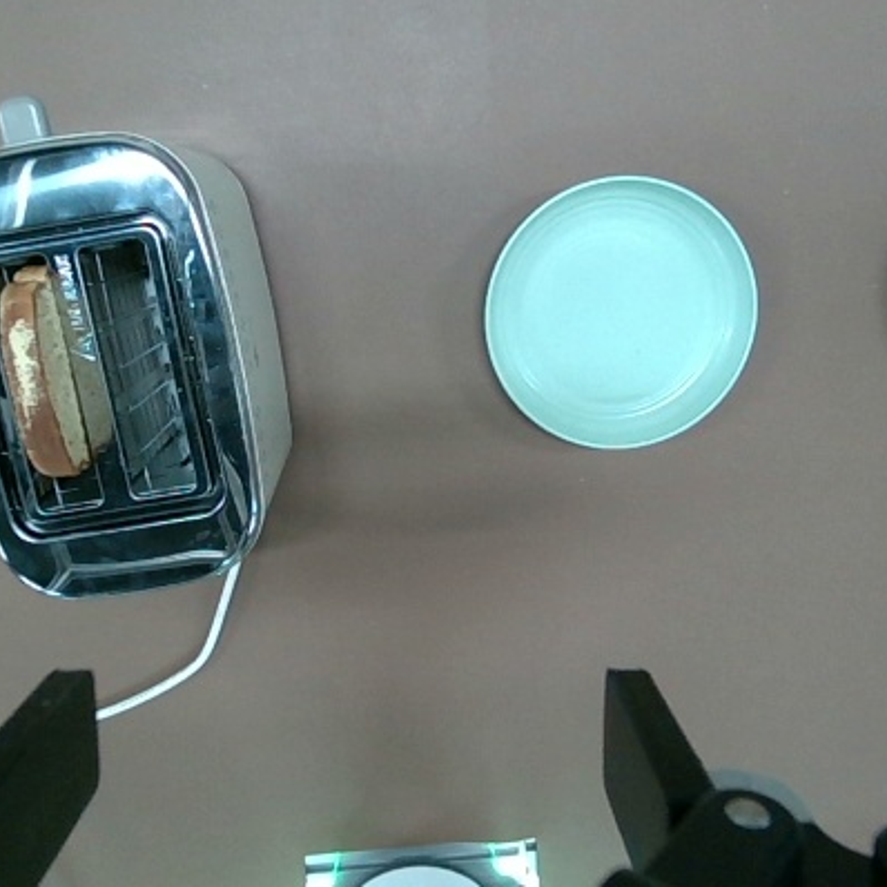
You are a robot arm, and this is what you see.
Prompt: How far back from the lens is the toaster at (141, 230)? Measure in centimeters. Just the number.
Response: 44.1

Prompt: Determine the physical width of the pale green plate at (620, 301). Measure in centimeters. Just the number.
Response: 19.6

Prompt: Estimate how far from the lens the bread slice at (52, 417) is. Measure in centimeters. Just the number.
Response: 41.6

